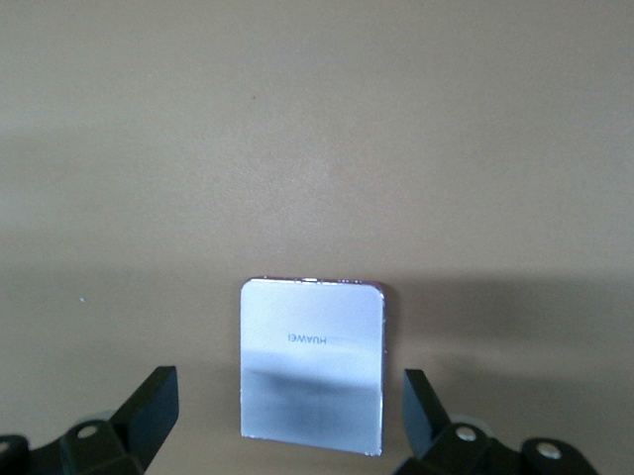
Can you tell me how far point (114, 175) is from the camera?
22.7cm

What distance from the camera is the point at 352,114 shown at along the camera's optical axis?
20.0 centimetres

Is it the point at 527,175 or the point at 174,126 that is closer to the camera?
the point at 527,175

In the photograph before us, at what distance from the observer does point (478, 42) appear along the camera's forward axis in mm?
189

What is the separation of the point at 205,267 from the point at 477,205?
149mm

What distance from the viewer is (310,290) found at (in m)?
0.189

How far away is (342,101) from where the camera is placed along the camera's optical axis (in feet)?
0.661

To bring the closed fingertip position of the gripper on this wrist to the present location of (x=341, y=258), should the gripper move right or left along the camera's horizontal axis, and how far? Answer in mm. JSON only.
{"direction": "right", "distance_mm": 22}

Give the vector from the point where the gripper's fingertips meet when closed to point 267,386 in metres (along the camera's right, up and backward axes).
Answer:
(-0.015, -0.015, -0.030)

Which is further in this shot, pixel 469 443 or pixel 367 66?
pixel 367 66

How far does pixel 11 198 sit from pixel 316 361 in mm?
218

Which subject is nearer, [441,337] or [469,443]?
[469,443]

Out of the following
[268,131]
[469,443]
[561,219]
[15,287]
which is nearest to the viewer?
[469,443]

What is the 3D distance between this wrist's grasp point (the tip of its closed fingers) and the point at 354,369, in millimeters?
35

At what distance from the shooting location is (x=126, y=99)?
0.737ft

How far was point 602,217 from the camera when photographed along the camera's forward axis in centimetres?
17.9

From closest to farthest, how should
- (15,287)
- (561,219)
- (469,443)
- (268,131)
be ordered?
(469,443), (561,219), (268,131), (15,287)

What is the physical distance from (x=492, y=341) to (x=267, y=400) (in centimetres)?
11.6

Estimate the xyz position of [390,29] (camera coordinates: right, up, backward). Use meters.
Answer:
(0.037, 0.108, -0.196)

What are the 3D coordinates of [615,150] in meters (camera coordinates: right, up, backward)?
(0.139, 0.041, -0.178)

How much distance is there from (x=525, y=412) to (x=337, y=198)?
142 millimetres

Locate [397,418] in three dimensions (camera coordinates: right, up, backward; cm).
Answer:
(4.1, -9.3, -19.8)

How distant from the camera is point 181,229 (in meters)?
0.219

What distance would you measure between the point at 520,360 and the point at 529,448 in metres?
0.101

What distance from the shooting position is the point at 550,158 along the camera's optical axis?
0.601 ft

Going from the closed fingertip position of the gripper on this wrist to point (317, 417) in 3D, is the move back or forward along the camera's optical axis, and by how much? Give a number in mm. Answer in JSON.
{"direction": "forward", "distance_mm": 26}

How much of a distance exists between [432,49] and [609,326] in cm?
15.9
